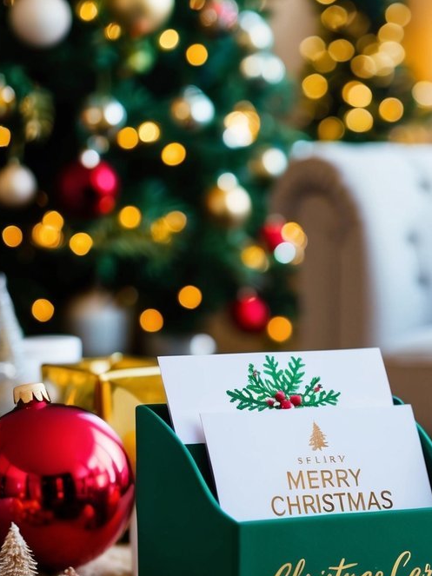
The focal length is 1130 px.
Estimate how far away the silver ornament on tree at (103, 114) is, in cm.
283.2
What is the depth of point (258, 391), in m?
0.712
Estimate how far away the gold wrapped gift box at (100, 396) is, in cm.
100.5
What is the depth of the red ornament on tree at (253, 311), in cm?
336.3
